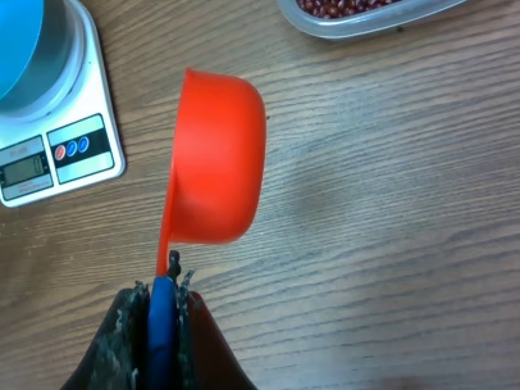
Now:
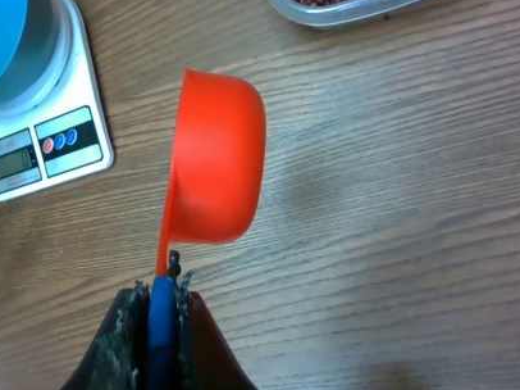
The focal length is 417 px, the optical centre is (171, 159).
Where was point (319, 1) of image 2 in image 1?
[332, 14]
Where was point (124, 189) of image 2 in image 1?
[135, 196]
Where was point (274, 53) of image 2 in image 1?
[286, 63]
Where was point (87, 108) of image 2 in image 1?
[99, 116]
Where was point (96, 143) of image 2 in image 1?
[108, 150]
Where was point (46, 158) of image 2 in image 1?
[58, 165]
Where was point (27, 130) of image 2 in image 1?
[40, 137]
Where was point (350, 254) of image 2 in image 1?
[361, 266]
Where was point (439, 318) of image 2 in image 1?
[452, 333]
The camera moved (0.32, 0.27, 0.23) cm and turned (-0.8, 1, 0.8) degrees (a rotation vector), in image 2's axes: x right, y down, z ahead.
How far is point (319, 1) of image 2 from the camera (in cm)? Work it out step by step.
Same point in image 1: (332, 14)
Lens distortion: small
Corrected for the turn = (332, 14) rotated by (0.8, -1, -0.8) degrees = (322, 6)
Parallax in y = 6 − 1 = 5 px, too small to triangulate
Estimated depth ≈ 30.0 cm
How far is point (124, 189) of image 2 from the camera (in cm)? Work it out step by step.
Same point in image 1: (135, 196)
Lens distortion: small
Corrected for the turn = (135, 196) rotated by (0.8, -1, -0.8) degrees = (128, 191)
Parallax in x = 128 − 124 = 4 px, too small to triangulate
Estimated depth ≈ 40.1 cm
